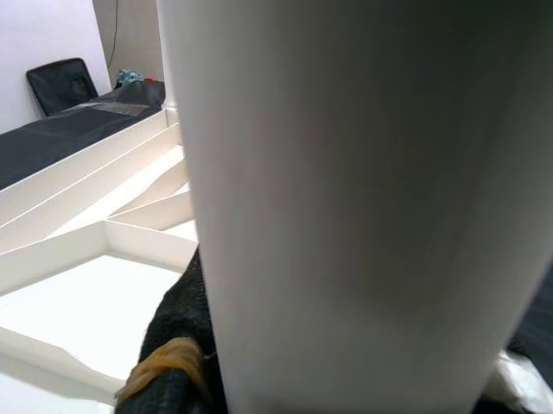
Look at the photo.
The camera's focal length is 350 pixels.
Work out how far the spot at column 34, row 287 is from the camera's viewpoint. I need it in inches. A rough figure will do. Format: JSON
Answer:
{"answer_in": 9}
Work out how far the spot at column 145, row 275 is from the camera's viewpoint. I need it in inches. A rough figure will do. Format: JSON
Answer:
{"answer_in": 10}
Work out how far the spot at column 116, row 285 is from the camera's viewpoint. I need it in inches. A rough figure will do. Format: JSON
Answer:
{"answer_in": 10}
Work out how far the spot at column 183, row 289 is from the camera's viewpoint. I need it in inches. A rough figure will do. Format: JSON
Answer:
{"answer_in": 3}
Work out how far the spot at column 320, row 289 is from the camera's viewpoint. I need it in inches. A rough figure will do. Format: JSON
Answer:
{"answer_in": 2}
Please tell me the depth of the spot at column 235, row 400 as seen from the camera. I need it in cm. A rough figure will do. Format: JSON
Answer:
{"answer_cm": 6}
